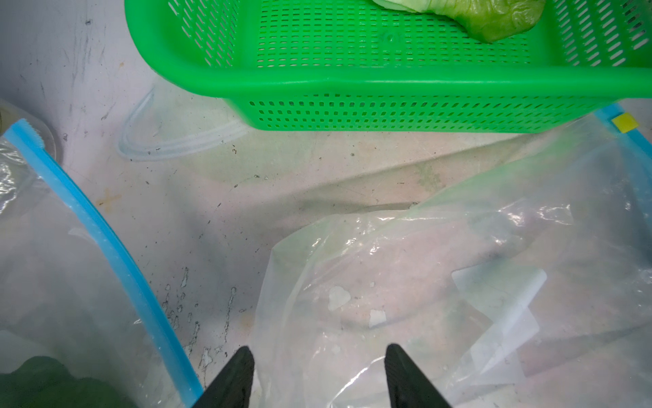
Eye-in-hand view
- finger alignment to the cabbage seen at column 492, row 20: Right by 5.9 in, up by 5.6 in
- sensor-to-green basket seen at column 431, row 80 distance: 4.7 in
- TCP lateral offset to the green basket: Right by 2.3 in
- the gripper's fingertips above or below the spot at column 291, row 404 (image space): Above
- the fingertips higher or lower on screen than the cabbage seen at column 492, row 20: Lower
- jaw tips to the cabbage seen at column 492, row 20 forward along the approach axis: 7.3 in
